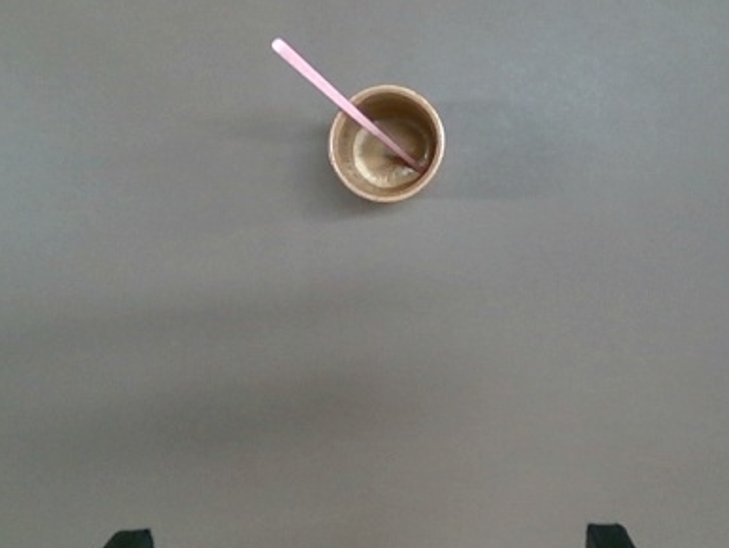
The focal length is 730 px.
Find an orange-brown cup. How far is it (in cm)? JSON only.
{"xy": [367, 167], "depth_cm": 59.8}
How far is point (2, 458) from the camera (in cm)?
67.3
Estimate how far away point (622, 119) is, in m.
0.621
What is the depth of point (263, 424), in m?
0.663
